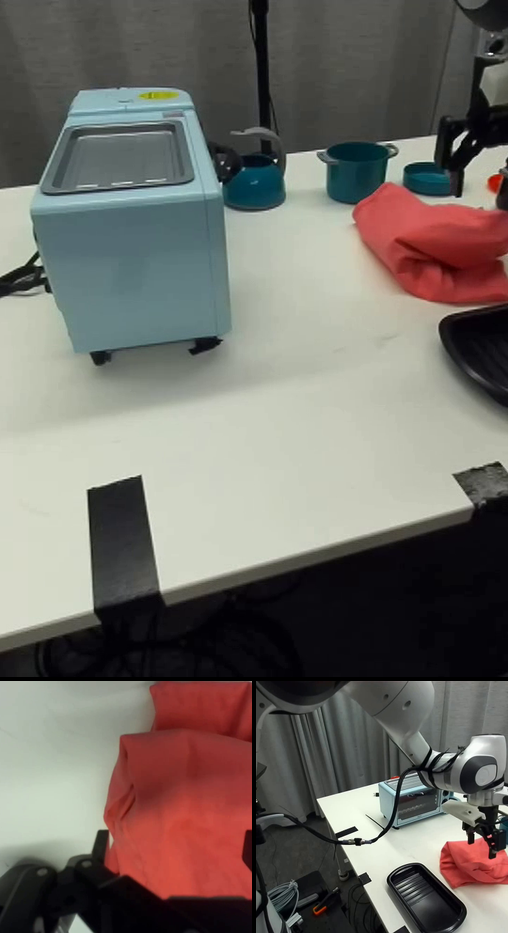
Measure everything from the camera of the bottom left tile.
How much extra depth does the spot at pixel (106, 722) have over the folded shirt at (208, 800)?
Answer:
5.1 cm
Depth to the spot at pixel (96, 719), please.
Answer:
25.4 cm
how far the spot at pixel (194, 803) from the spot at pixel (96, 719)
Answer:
12.7 cm
